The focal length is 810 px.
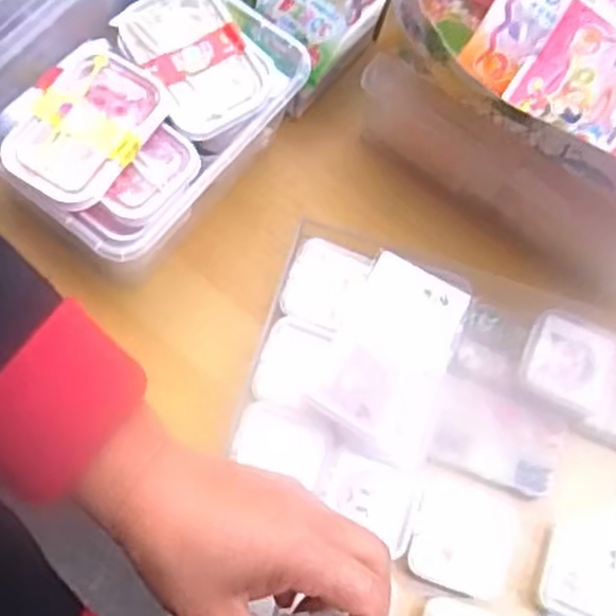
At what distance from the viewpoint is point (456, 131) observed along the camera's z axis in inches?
19.27

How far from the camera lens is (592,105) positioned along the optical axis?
16.94 inches

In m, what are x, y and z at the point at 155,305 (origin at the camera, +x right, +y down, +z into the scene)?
(-0.095, -0.002, 0.495)

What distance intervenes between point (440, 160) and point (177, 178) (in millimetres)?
182

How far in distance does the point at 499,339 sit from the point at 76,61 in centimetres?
30.0

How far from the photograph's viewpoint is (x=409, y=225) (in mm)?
538

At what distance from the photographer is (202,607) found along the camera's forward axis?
1.078ft

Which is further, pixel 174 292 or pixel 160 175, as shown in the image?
pixel 174 292

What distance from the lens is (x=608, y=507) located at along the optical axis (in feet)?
1.58

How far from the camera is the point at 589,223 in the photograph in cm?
48.2

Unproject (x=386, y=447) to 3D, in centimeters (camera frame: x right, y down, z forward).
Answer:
(4.4, 7.8, 46.0)

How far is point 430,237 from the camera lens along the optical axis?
538 mm

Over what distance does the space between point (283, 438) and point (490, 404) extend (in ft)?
0.42

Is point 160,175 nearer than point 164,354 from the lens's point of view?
Yes

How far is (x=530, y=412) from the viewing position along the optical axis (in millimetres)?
493

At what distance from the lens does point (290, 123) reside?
1.798ft

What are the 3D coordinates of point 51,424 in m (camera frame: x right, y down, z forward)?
(-0.105, 0.047, 0.325)

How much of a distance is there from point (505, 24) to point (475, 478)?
25.5 centimetres

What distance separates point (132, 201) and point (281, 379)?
5.16 inches

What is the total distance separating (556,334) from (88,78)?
0.30 m
